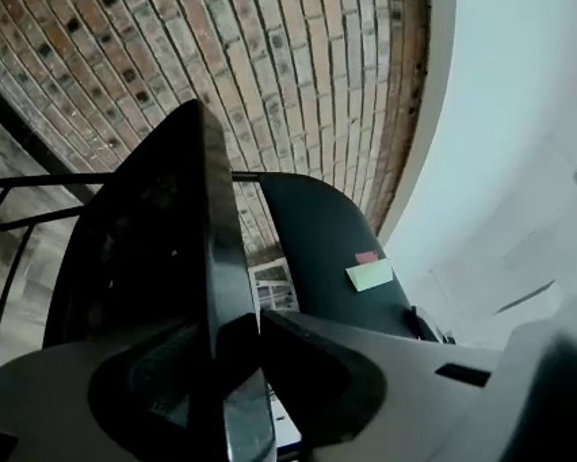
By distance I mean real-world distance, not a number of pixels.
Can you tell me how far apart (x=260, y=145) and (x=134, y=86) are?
0.432m

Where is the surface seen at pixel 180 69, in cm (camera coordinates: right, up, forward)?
(-25.1, 41.3, 37.9)

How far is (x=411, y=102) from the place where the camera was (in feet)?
2.274

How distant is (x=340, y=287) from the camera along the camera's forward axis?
0.284 meters

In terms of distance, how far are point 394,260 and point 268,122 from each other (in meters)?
1.619

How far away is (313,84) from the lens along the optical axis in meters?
0.542

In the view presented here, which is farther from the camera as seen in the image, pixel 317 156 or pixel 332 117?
pixel 317 156

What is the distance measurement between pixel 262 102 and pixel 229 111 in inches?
3.98

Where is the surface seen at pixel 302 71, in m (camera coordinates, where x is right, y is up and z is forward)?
(0.063, 0.449, 0.497)

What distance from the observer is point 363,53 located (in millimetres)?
500

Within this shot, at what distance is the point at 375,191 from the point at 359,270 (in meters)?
0.913

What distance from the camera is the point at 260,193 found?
0.846 m

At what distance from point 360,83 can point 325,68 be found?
14.4cm

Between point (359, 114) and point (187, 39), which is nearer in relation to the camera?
point (187, 39)

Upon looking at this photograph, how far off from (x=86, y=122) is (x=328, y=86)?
753mm

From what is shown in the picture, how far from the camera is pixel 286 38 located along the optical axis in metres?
0.411

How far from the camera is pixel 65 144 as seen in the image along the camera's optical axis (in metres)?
0.369

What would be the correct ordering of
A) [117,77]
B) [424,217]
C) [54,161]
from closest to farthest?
[117,77] < [54,161] < [424,217]

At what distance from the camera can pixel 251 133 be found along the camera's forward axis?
1.999 ft

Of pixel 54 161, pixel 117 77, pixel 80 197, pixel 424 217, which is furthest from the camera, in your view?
pixel 424 217

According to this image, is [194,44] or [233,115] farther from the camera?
[233,115]

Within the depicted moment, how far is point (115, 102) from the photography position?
36.4 centimetres

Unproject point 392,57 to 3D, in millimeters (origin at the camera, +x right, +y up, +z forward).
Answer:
(371, 539, 531)
